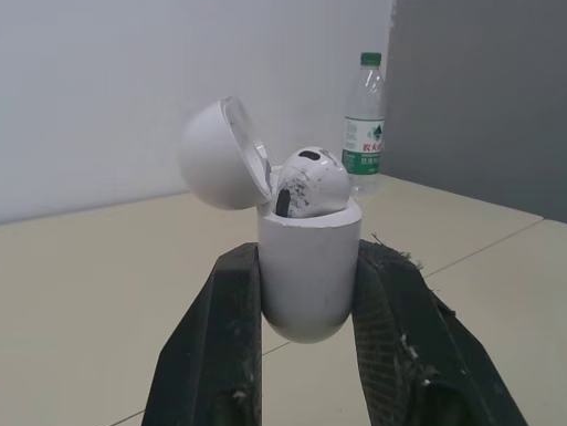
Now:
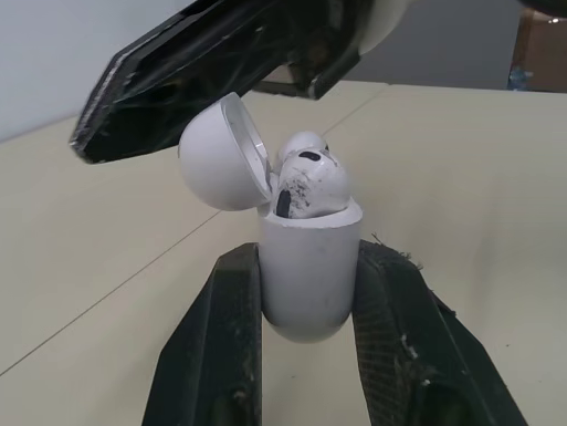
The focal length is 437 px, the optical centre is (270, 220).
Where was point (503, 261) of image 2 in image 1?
out of view
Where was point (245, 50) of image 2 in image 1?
moved
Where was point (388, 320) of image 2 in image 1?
on the gripper
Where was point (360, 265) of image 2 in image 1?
on the gripper
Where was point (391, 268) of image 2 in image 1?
on the gripper
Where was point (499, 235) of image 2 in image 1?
out of view
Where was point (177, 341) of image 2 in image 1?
on the gripper
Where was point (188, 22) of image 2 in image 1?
moved
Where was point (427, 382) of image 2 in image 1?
on the gripper
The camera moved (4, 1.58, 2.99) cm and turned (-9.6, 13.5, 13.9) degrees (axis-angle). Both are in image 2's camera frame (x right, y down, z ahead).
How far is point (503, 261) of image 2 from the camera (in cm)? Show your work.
Match in image 1: out of view, so can't triangulate
Depth ≈ 28.0 cm
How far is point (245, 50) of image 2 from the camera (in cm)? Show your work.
Match in image 1: it moved, so can't triangulate
Depth ≈ 11.7 cm
